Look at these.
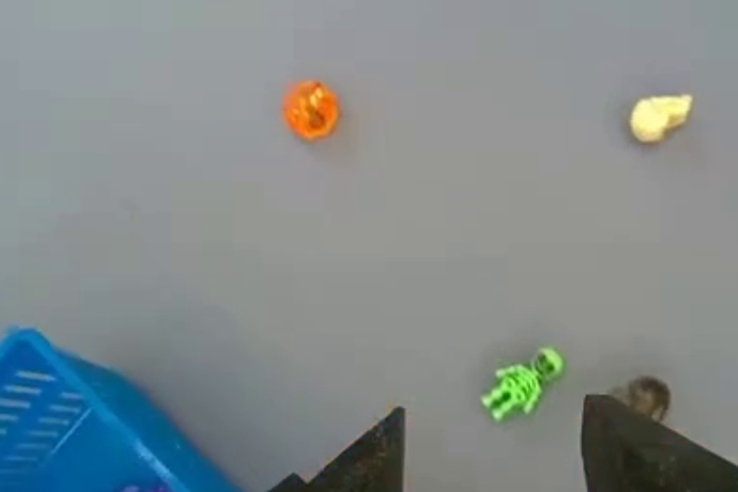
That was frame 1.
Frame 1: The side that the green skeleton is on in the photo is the right.
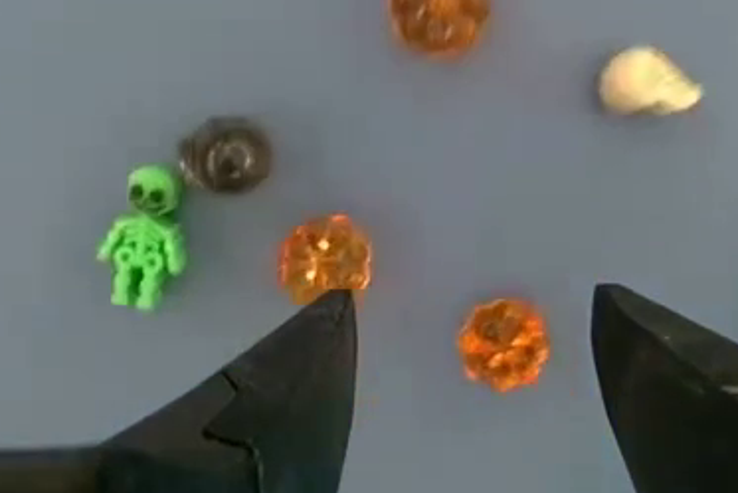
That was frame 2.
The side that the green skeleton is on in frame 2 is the left.
